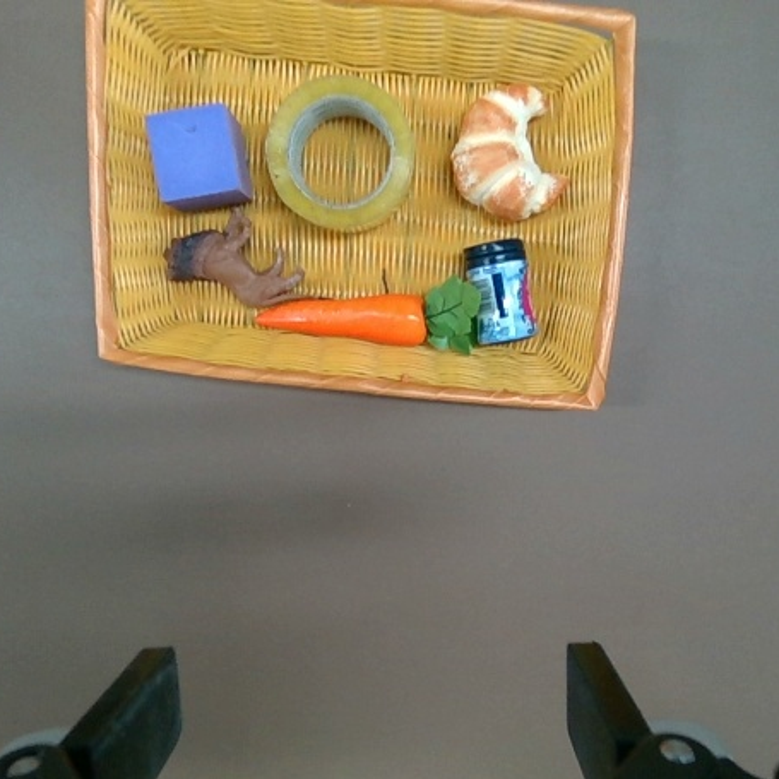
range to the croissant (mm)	508
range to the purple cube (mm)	482
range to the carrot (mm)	531
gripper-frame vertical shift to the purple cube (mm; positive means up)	+217
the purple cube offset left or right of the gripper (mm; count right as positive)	-146
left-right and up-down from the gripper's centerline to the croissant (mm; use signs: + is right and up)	(+77, +199)
